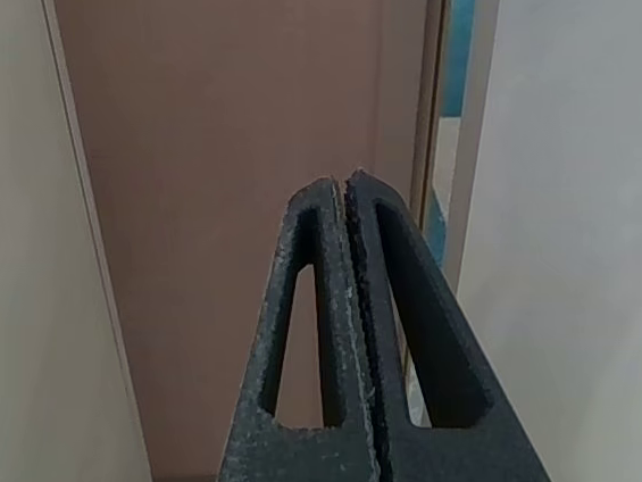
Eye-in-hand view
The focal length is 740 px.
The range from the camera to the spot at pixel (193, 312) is 80 centimeters.
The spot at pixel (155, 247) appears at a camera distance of 75 centimeters.
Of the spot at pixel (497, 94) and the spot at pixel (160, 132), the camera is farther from the spot at pixel (160, 132).
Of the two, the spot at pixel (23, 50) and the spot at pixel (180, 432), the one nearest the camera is the spot at pixel (23, 50).
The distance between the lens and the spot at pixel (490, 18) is 50 centimeters.
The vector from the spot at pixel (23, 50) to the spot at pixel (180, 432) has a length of 60 centimeters.
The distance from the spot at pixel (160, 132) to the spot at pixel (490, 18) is 32 centimeters.
